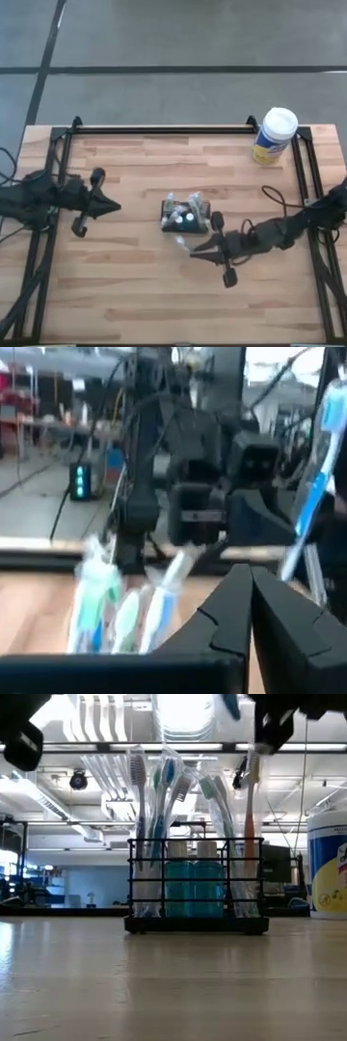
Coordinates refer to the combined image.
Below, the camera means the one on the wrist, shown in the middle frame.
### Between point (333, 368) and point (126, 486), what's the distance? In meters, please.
0.47 meters

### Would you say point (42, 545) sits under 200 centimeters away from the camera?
yes

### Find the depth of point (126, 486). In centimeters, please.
66 centimeters

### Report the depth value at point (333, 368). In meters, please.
0.68 meters

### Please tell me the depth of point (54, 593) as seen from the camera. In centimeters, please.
70 centimeters

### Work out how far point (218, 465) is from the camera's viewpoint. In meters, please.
0.42 meters

